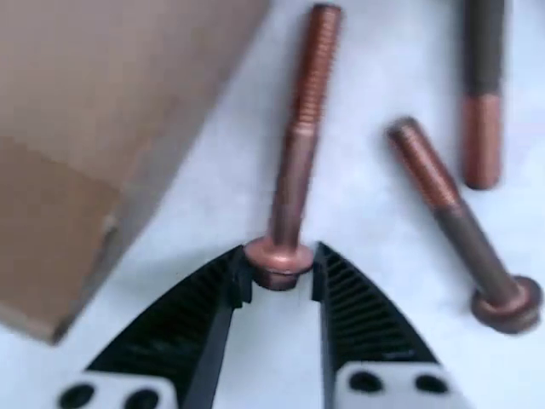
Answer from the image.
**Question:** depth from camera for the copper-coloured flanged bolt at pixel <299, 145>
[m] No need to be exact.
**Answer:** ~0.10 meters.

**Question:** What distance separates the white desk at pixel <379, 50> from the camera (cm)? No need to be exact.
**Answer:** ~10 centimeters.

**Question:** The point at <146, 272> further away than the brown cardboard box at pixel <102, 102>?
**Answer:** Yes.

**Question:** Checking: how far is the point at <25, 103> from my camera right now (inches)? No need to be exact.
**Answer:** ~4 inches.

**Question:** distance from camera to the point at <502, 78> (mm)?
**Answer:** ~93 millimeters.

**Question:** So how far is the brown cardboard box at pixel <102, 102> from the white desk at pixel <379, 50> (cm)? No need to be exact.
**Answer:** ~8 centimeters.

